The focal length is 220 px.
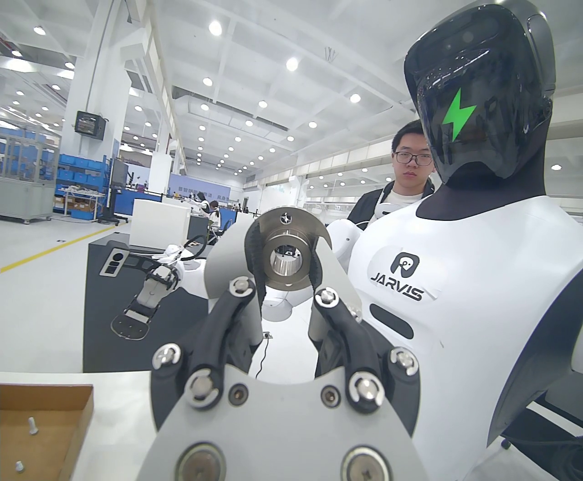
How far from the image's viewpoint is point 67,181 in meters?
4.59

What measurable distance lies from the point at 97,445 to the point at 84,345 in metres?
0.91

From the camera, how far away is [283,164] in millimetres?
8302

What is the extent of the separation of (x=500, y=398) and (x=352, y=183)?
331.99 inches

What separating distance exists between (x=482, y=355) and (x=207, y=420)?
26.1 cm

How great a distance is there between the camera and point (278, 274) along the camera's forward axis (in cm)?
13.1

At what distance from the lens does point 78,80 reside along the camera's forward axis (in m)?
3.79

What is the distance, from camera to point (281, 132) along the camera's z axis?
7.48 meters

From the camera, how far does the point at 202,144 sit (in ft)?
24.24

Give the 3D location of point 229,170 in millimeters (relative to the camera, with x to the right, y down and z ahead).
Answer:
(-1948, -2581, 7675)

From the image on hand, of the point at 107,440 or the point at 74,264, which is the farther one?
the point at 74,264

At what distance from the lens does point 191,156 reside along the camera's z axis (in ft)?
24.36

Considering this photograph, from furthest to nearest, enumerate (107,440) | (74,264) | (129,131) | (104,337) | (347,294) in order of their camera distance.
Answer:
1. (129,131)
2. (74,264)
3. (104,337)
4. (107,440)
5. (347,294)

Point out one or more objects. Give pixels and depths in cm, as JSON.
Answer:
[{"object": "flange", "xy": [300, 225], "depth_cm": 12.9}]

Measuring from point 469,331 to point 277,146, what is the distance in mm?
8452

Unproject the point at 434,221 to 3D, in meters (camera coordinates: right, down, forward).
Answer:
(0.195, -0.029, 0.276)

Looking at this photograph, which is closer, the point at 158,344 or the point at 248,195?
the point at 158,344

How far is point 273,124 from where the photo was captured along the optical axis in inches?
281.51
